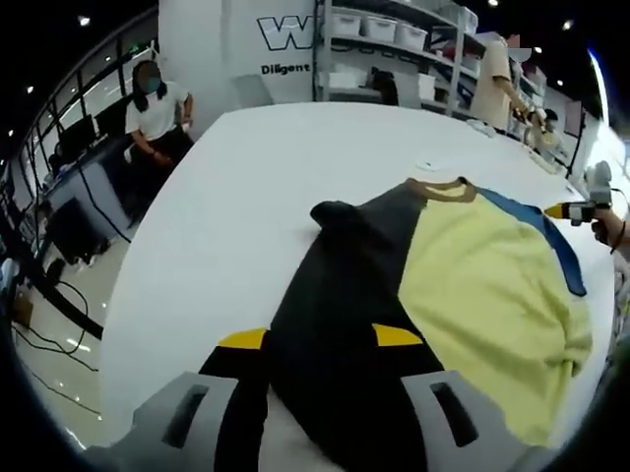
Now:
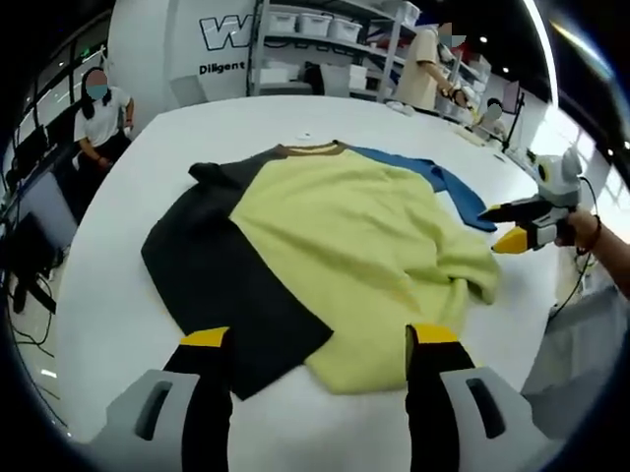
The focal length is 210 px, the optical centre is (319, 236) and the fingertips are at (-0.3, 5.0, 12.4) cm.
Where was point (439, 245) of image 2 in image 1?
[565, 328]
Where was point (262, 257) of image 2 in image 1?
[445, 368]
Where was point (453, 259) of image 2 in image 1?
[572, 342]
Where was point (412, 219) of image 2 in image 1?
[545, 295]
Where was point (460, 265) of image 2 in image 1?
[573, 347]
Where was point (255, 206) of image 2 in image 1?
[421, 283]
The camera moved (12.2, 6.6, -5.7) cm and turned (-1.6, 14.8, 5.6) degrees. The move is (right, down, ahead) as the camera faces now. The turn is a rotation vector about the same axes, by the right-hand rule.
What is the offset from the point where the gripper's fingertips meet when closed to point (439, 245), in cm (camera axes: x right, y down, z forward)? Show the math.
In image 1: (565, 328)
Lens distortion: too large to triangulate
Estimated depth ≈ 20.9 cm
Right of the camera ≈ 13.6 cm
Down from the camera ≈ 1.0 cm
From the fingertips = (right, down, depth) − fingertips = (13.6, 1.0, 20.9) − (-0.3, 5.0, 12.4) = (13.9, -4.0, 8.5) cm
Between the fingers? no
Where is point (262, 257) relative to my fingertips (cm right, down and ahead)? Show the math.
In image 1: (445, 368)
Lens distortion: too large to triangulate
Estimated depth ≈ 18.7 cm
Right of the camera ≈ -5.3 cm
Down from the camera ≈ 1.9 cm
From the fingertips = (right, down, depth) − fingertips = (-5.3, 1.9, 18.7) − (-0.3, 5.0, 12.4) = (-5.0, -3.1, 6.3) cm
Between the fingers? no
